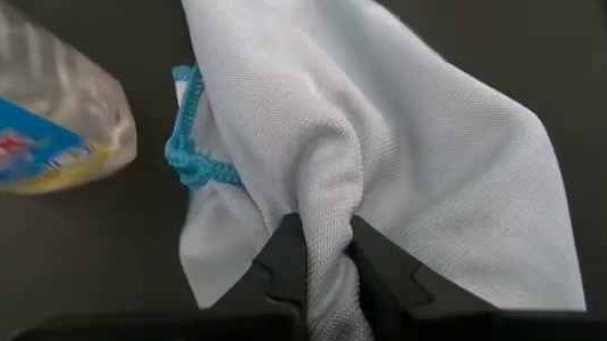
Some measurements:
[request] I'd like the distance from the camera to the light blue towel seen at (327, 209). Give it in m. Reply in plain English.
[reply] The range from the camera to the light blue towel seen at (327, 209) is 0.089 m.
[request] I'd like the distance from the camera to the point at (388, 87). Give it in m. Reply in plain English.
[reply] The range from the camera to the point at (388, 87) is 0.119 m.
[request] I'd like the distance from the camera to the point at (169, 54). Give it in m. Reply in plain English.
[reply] The range from the camera to the point at (169, 54) is 0.231 m.
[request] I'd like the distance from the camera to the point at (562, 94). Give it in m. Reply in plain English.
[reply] The range from the camera to the point at (562, 94) is 0.228 m.
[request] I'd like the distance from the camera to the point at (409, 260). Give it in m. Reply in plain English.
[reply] The range from the camera to the point at (409, 260) is 0.079 m.
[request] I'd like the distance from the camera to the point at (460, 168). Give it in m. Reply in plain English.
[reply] The range from the camera to the point at (460, 168) is 0.106 m.
